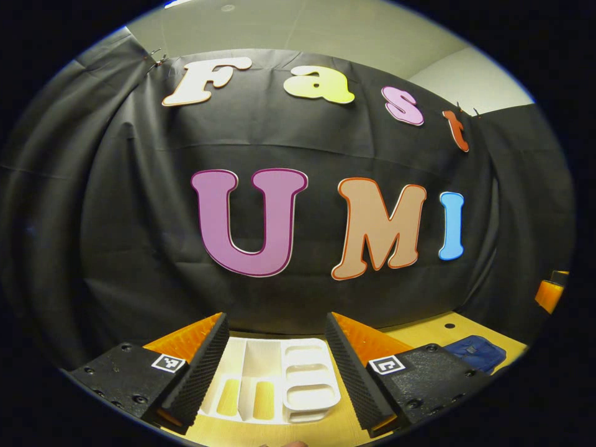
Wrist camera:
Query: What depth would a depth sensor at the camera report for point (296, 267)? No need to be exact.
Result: 53 cm
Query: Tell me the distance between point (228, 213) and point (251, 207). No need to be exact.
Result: 7 cm
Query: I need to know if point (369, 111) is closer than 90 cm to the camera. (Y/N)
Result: Y
